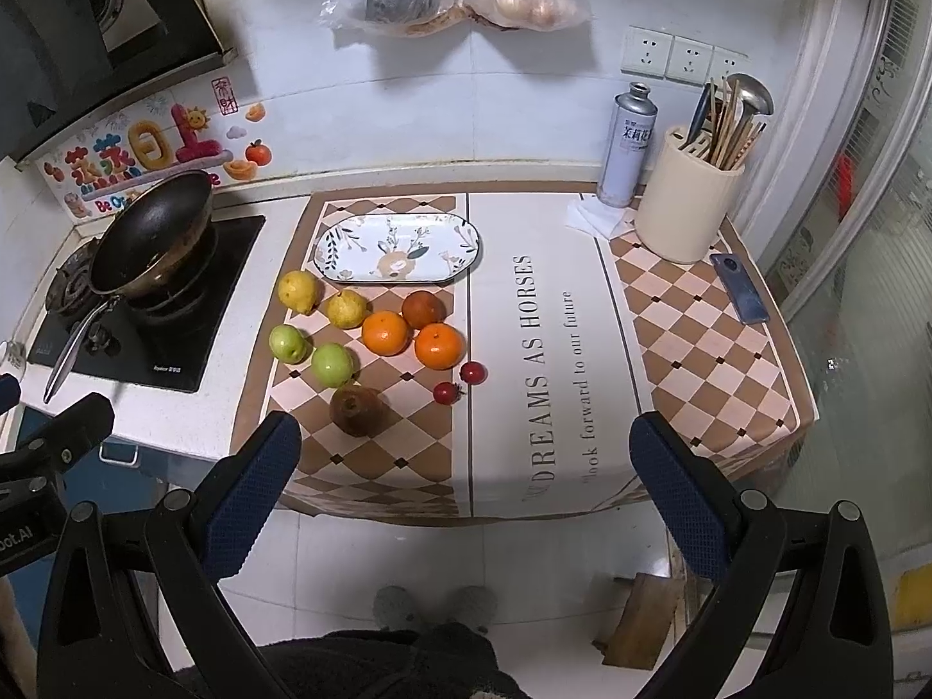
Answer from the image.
**Which way, left or right, should the view swing so the shot moves off the brown fruit near (423,309) and onto the black wok?**
left

**Which side of the photo, top or bottom, should a crop start from so that the black wok disappears before the orange fruit near (437,344)?**
top

**From the camera's view, can you rule out the brown fruit near (423,309) being to the left of the black wok?**
yes

